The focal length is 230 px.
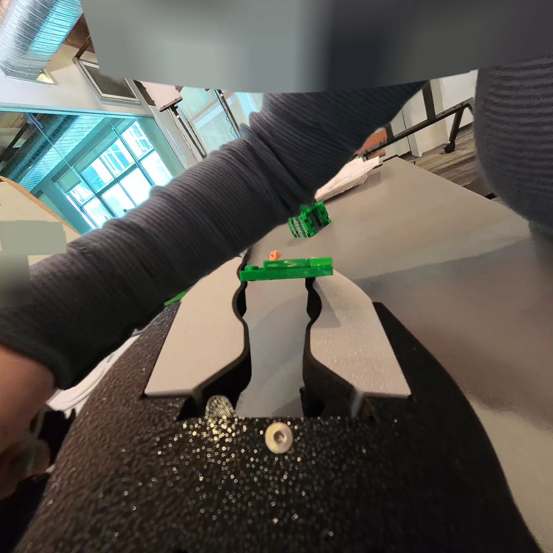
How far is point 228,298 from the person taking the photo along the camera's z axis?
0.312ft

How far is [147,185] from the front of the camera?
493.4 centimetres

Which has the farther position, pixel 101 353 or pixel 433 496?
pixel 101 353

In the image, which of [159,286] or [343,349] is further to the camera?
[159,286]

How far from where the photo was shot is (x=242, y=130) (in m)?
0.22

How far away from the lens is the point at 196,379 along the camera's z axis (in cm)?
6.5

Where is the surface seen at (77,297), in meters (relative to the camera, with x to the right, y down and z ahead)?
(-0.128, 0.013, 0.149)

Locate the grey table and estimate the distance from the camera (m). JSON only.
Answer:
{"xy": [404, 239], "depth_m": 0.316}

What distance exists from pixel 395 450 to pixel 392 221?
15.36 inches

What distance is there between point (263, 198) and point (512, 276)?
0.22m

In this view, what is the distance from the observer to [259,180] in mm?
212

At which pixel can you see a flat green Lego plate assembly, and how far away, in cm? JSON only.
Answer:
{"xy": [287, 268], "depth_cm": 9.0}

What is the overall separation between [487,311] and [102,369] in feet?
1.73

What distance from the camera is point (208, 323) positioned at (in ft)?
0.27

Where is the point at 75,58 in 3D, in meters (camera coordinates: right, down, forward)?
(-2.474, -2.688, 2.862)

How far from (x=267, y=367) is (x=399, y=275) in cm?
17.5

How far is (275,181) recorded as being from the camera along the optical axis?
0.717ft

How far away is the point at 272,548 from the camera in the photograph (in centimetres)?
3.7

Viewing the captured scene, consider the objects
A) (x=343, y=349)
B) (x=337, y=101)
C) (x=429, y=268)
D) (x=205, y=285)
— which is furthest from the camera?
(x=429, y=268)
